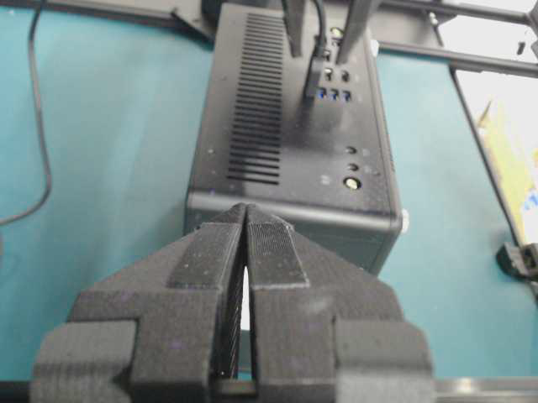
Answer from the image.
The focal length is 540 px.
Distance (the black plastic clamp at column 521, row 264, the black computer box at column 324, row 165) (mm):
315
